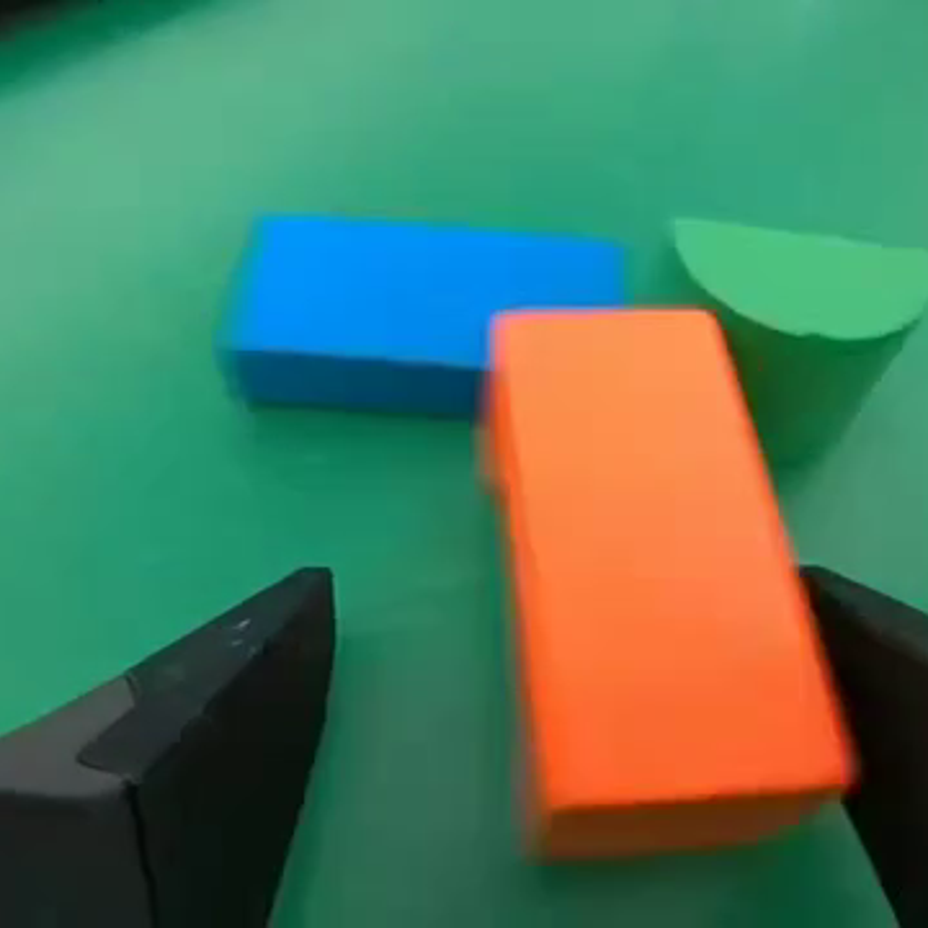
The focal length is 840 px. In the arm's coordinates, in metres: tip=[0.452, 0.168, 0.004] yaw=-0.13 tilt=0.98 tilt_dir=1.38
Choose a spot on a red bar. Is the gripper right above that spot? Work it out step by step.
Red bar: pixel (648, 558)
Where the gripper would land: (553, 617)
Offset right in the image ≈ 0.007 m
Offset up in the image ≈ -0.002 m
Image right, in the arm's axes = (cos(yaw), sin(yaw)) = (cos(-0.13), sin(-0.13)) = (0.992, -0.130)
Image up, in the arm's axes = (-sin(yaw), cos(yaw)) = (0.130, 0.992)
Move = offset right × image right + offset up × image up = 0.007 × (0.992, -0.130) + (-0.002) × (0.130, 0.992) = (0.007, -0.003) m
New position = tip + move = (0.452, 0.168) + (0.007, -0.003) = (0.459, 0.165) m
Length of the move = √(0.007² + (-0.003)²) = 0.008 m
Lined up (within 0.02 m)? 0.008 < 0.02, so yes
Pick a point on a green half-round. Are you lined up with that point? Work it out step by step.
Green half-round: pixel (808, 295)
Where the gripper would land: (553, 617)
Offset right in the image ≈ 0.033 m
Offset up in the image ≈ 0.038 m
Image right, in the arm's axes = (cos(yaw), sin(yaw)) = (cos(-0.13), sin(-0.13)) = (0.992, -0.130)
Image up, in the arm's axes = (-sin(yaw), cos(yaw)) = (0.130, 0.992)
Move = offset right × image right + offset up × image up = 0.033 × (0.992, -0.130) + 0.038 × (0.130, 0.992) = (0.038, 0.033) m
New position = tip + move = (0.452, 0.168) + (0.038, 0.033) = (0.490, 0.201) m
Length of the move = √(0.038² + 0.033²) = 0.050 m
Lined up (within 0.02 m)? 0.050 ≥ 0.02, so no
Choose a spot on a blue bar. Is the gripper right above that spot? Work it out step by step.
Blue bar: pixel (406, 308)
Where the gripper would land: (553, 617)
Offset right in the image ≈ -0.022 m
Offset up in the image ≈ 0.050 m
Image right, in the arm's axes = (cos(yaw), sin(yaw)) = (cos(-0.13), sin(-0.13)) = (0.992, -0.130)
Image up, in the arm's axes = (-sin(yaw), cos(yaw)) = (0.130, 0.992)
Move = offset right × image right + offset up × image up = -0.022 × (0.992, -0.130) + 0.050 × (0.130, 0.992) = (-0.015, 0.052) m
New position = tip + move = (0.452, 0.168) + (-0.015, 0.052) = (0.437, 0.220) m
Length of the move = √((-0.015)² + 0.052²) = 0.054 m
Lined up (within 0.02 m)? 0.054 ≥ 0.02, so no
